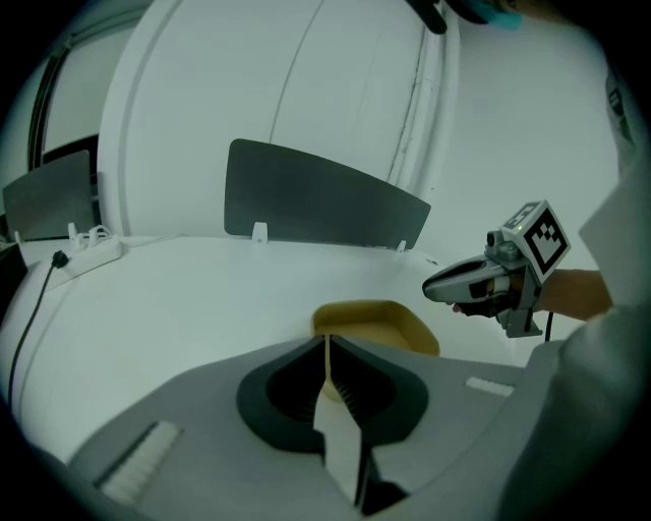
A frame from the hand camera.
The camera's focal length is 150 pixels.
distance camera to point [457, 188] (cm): 65
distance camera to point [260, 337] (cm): 18
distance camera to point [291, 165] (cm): 34
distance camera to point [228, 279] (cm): 25
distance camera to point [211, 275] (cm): 25
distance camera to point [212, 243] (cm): 34
